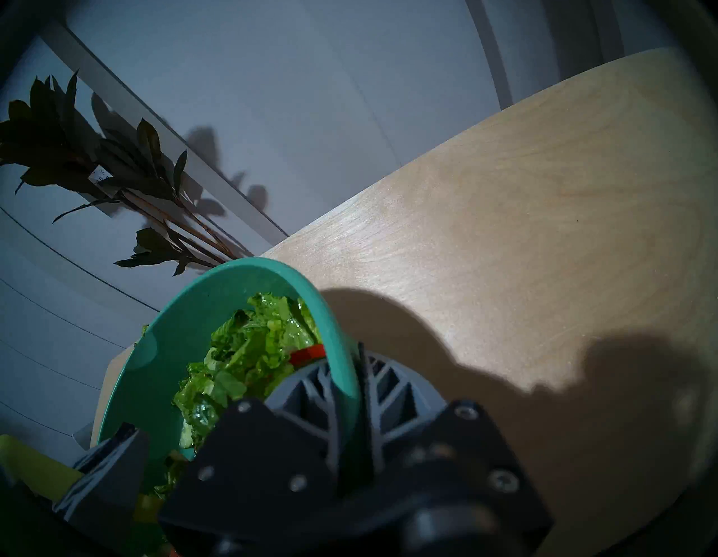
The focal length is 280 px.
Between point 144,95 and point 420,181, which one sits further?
point 144,95

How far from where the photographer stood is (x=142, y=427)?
17.7 centimetres

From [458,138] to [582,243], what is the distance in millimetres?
151

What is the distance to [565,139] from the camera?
17.3cm

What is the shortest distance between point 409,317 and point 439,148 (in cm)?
16.6

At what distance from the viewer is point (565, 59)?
41.64 inches

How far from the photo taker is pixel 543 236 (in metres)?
0.151

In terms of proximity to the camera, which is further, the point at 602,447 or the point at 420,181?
the point at 420,181

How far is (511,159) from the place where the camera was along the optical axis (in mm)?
191

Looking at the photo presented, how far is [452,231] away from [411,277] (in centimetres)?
4.3

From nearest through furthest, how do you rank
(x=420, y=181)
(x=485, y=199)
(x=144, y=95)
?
1. (x=485, y=199)
2. (x=420, y=181)
3. (x=144, y=95)

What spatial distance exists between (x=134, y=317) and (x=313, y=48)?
2.114 metres

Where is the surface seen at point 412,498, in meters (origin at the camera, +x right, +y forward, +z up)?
(0.011, 0.048, -0.043)

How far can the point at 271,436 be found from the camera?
0.212 feet

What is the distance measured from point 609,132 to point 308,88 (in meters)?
1.244

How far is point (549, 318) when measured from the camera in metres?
0.129

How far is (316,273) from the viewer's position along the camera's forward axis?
0.804 ft

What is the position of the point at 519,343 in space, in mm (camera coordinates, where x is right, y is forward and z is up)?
(83, 132, -32)

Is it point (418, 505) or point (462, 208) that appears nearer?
point (418, 505)

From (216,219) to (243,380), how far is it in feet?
4.489

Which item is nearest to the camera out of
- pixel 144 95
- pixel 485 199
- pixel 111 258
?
pixel 485 199

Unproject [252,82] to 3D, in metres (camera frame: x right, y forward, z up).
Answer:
(-0.436, 1.044, 0.833)

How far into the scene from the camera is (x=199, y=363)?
0.646 ft
